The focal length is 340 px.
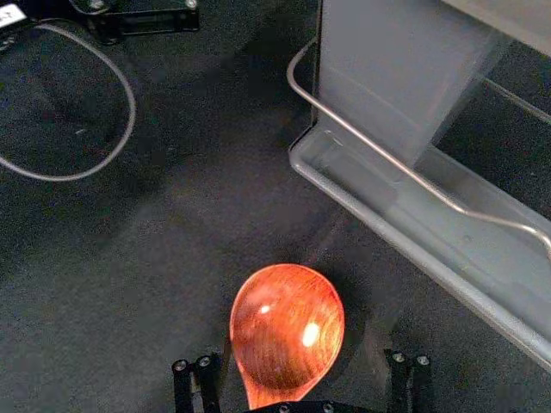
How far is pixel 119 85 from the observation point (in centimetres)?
26.6

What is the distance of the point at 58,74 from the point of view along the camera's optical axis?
0.899ft

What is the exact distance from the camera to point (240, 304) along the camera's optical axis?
189 mm

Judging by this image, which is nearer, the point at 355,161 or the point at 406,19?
the point at 406,19

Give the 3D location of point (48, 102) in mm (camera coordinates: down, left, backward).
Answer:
(-83, 180, -267)

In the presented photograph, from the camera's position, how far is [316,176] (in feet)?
0.696

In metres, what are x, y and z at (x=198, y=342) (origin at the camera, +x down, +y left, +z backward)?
(0.082, 0.046, -0.206)

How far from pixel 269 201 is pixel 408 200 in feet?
0.289

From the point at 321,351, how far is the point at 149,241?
0.427 feet

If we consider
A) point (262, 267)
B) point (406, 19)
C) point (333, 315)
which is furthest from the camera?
point (262, 267)

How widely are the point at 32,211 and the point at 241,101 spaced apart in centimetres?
17.0

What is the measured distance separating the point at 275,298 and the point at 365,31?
0.134m

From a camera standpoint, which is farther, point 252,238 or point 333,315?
point 252,238

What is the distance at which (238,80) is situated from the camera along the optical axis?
260mm

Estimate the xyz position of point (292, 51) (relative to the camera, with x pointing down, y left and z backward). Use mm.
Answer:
(-121, -14, -262)

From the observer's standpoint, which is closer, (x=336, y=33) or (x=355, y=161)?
(x=336, y=33)

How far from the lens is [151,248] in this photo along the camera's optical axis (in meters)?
0.225

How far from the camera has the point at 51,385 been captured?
0.203m

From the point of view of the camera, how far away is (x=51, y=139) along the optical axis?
0.842ft

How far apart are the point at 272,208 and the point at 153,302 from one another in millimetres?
97

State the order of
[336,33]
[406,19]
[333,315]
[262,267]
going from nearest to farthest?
[406,19]
[336,33]
[333,315]
[262,267]

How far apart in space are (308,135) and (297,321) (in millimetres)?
116

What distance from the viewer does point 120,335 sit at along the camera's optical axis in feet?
0.688
